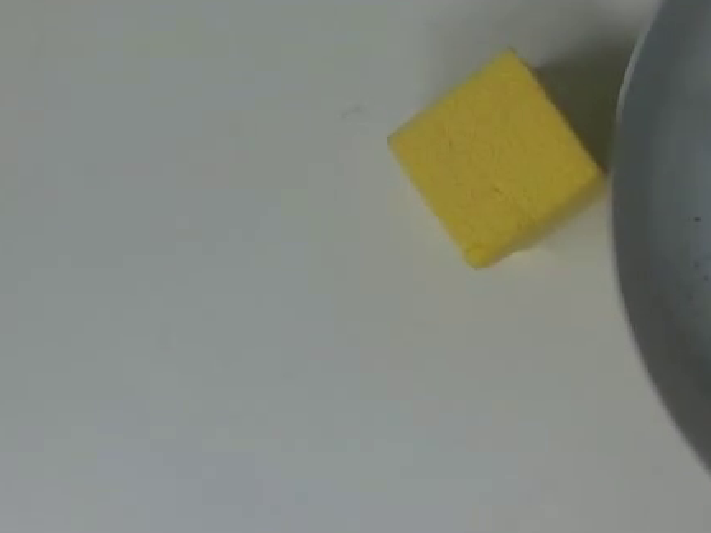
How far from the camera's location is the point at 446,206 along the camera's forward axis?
0.335 m

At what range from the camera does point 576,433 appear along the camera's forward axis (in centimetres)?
36.0

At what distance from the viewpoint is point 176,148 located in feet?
1.279

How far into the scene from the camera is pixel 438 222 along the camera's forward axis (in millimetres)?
371

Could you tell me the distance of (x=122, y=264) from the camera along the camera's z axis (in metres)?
0.393

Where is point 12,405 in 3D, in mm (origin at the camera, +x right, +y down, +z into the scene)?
(-93, 38, 399)

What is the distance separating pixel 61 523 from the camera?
39.4 centimetres

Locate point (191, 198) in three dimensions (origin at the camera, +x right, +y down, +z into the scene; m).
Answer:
(-0.043, -0.018, 0.388)

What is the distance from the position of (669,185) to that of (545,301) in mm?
40

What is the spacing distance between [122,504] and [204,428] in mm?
31

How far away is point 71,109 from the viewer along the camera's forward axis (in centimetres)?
39.8

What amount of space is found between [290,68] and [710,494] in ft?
0.484

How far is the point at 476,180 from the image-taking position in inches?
13.14

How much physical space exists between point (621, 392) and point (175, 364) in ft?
0.376

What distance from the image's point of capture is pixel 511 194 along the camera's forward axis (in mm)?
331

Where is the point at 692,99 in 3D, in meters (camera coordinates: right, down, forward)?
(0.078, -0.039, 0.352)

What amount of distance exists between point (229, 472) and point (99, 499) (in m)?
0.037

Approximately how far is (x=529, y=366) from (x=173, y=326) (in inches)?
3.68
